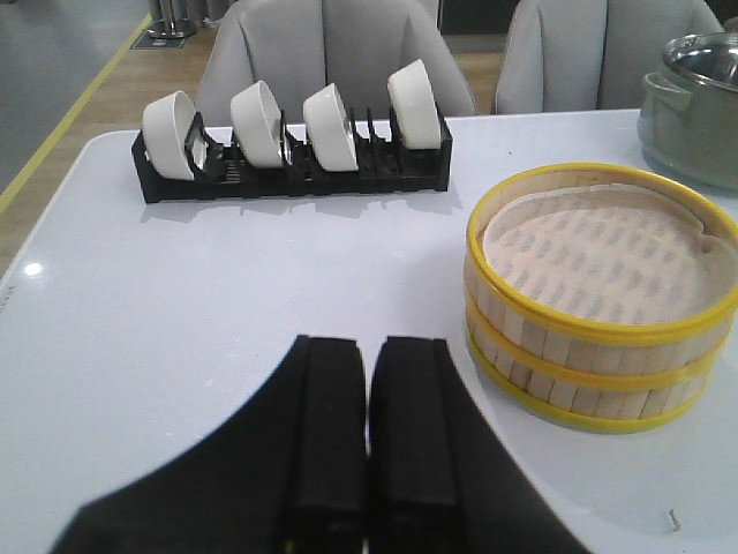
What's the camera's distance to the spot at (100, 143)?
Roughly 86.5 centimetres
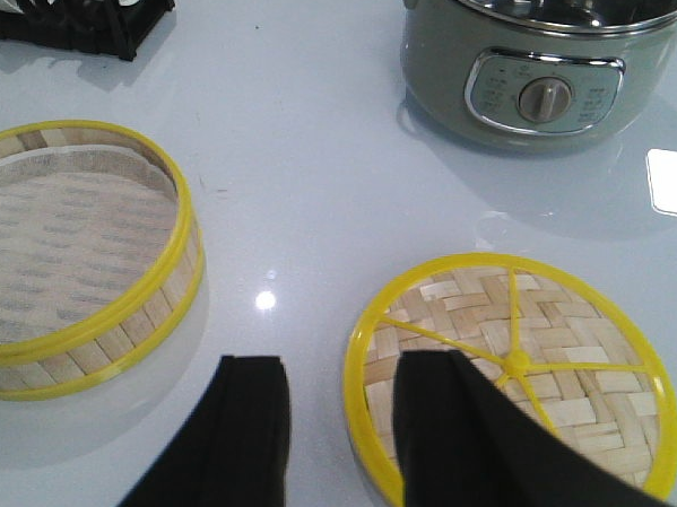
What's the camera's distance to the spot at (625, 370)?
Roughly 38.3 centimetres
